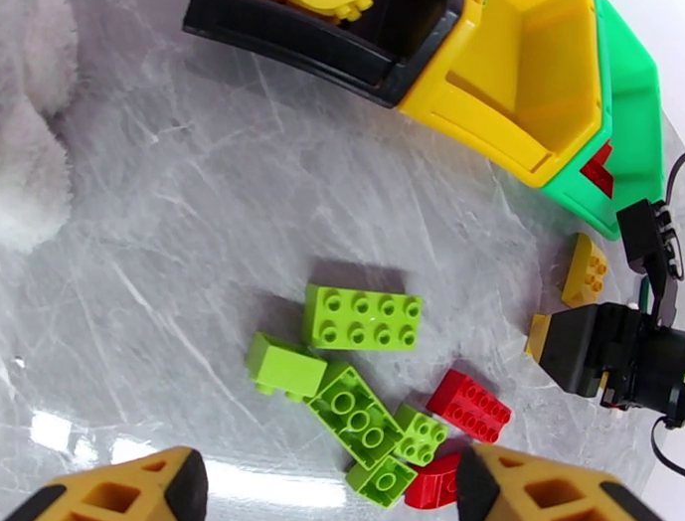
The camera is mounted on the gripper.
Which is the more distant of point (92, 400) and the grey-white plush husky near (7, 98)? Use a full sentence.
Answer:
In this photo, of point (92, 400) and the grey-white plush husky near (7, 98), the more distant one is point (92, 400).
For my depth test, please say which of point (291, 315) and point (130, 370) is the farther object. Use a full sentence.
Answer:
Ranking point (291, 315) and point (130, 370) by depth, the farther comes out as point (291, 315).
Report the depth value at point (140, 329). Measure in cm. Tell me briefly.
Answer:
The camera sees point (140, 329) at a depth of 19.3 cm.
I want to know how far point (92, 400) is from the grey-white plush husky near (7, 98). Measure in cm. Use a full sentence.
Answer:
Point (92, 400) and the grey-white plush husky near (7, 98) are 15.6 cm apart.
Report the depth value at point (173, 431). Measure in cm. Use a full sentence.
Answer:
The distance from the camera to point (173, 431) comes out to 20.1 cm.
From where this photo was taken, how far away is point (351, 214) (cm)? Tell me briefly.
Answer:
Looking through the camera, point (351, 214) is about 23.7 cm away.
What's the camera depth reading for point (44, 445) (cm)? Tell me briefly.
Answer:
Point (44, 445) is at a depth of 16.9 cm.
